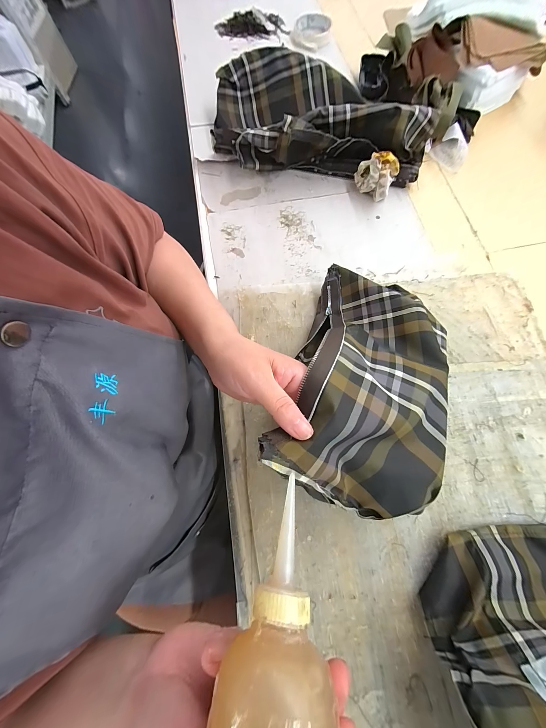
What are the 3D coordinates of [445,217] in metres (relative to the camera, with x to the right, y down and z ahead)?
(0.304, -0.259, 0.432)

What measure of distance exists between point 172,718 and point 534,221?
0.724m

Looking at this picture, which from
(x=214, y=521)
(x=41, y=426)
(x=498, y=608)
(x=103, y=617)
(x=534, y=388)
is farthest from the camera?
(x=214, y=521)

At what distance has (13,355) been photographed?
14.2 cm

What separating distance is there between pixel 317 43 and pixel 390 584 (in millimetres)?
1054

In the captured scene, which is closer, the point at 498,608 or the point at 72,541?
the point at 72,541

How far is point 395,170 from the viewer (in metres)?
0.409

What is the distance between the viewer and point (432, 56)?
17.92 inches

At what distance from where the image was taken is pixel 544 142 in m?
0.482

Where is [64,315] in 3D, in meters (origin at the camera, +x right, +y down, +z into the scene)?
(-0.137, -0.032, 0.161)

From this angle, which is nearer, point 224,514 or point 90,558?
point 90,558

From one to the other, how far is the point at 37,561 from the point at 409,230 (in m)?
0.583

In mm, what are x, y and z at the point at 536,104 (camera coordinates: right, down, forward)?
(547, -538, 509)

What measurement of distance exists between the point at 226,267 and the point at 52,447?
0.330 meters

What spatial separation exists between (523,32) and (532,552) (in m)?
0.873

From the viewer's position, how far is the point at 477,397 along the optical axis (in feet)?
1.083

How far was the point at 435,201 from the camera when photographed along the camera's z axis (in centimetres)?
44.5

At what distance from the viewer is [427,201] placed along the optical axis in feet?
1.466

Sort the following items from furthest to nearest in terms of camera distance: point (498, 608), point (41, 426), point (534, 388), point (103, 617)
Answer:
point (534, 388) → point (498, 608) → point (103, 617) → point (41, 426)

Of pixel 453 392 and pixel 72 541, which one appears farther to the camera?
pixel 453 392

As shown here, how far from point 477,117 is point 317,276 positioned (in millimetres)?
486

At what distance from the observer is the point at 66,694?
177mm

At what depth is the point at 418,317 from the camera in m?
0.276
